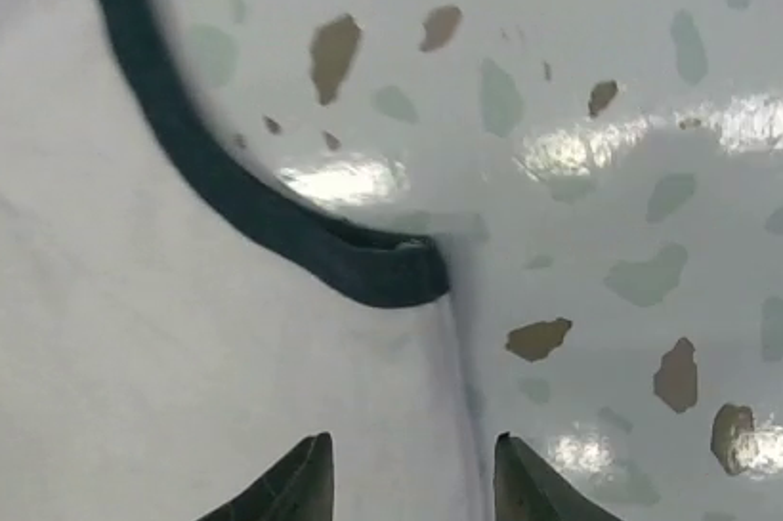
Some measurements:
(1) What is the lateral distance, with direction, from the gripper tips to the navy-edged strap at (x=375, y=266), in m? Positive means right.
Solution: -0.012
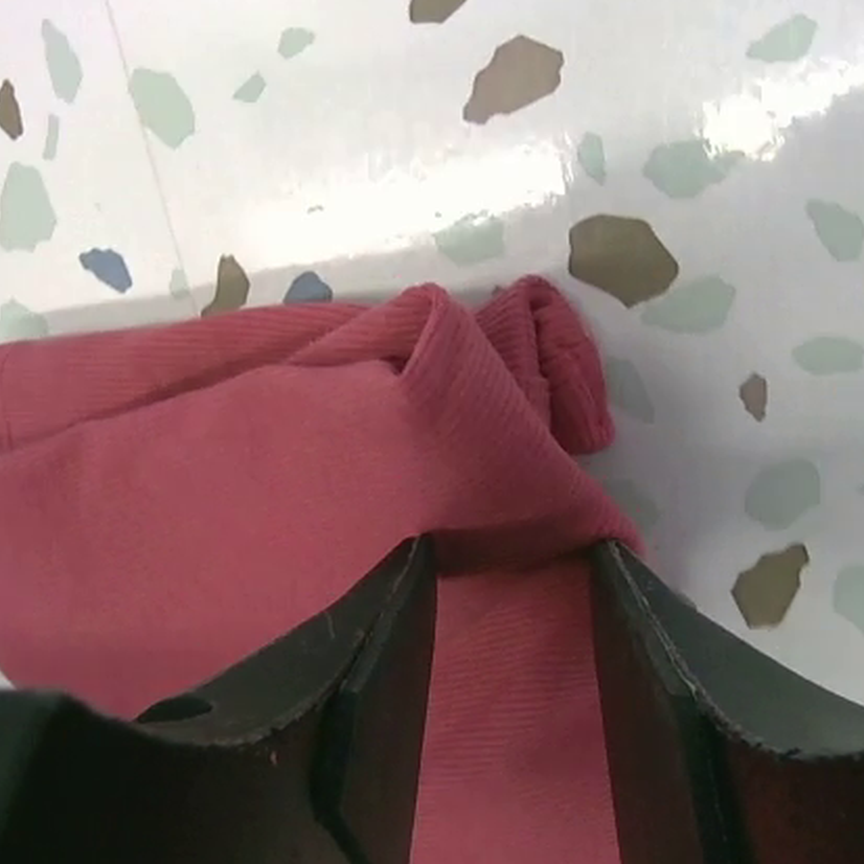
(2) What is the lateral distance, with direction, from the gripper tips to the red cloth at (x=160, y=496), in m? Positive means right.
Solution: -0.076
